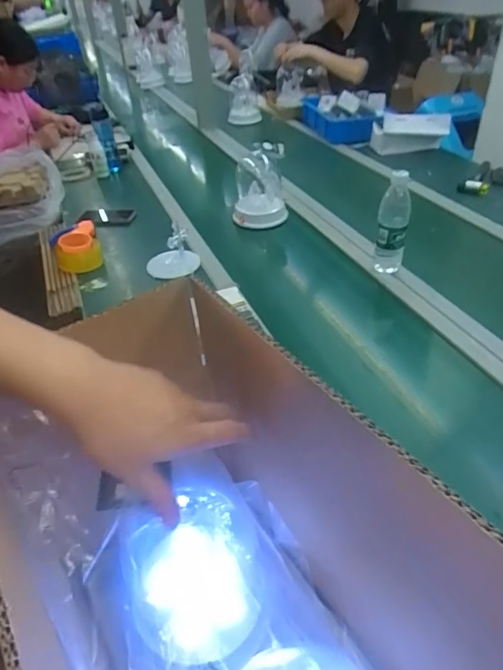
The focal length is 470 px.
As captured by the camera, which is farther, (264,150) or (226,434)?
(264,150)

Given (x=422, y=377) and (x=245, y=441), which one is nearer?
(x=245, y=441)

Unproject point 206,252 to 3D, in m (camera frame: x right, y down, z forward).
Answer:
(-0.110, -0.203, 1.160)

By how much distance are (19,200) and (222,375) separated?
1252 mm

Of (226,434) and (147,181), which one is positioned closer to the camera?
(226,434)

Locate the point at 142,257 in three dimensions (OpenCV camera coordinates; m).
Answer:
(-0.306, -0.217, 1.315)

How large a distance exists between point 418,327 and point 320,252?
1.219ft

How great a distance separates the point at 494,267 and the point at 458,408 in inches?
15.69

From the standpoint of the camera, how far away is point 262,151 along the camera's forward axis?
51.18 inches

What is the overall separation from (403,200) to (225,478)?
790mm

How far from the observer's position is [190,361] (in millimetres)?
454

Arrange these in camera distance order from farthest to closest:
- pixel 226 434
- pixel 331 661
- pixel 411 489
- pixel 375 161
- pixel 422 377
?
pixel 375 161, pixel 422 377, pixel 411 489, pixel 331 661, pixel 226 434

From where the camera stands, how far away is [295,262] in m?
1.44

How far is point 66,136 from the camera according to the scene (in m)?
2.05

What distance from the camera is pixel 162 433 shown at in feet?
1.11

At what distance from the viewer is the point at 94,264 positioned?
1158mm

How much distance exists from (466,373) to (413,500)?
76.3 cm

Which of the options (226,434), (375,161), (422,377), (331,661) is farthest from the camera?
(375,161)

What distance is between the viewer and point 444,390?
1.22 m

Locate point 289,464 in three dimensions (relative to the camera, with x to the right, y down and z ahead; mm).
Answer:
(41, 140, 511)

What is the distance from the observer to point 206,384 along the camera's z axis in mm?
478

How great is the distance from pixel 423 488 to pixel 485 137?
1.61m

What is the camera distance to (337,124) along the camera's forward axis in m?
1.96
